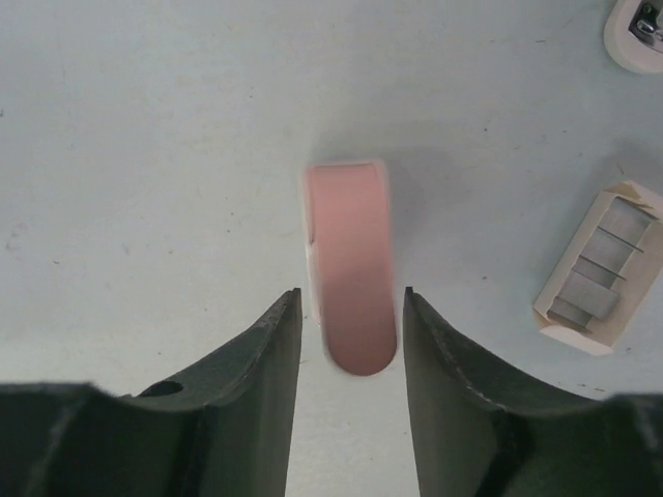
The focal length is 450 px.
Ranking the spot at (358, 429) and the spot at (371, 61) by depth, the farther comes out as the spot at (358, 429).
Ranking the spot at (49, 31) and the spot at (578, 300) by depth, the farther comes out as the spot at (578, 300).
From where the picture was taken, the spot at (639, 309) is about 7.2 in away.
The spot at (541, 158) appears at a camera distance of 6.5 in.
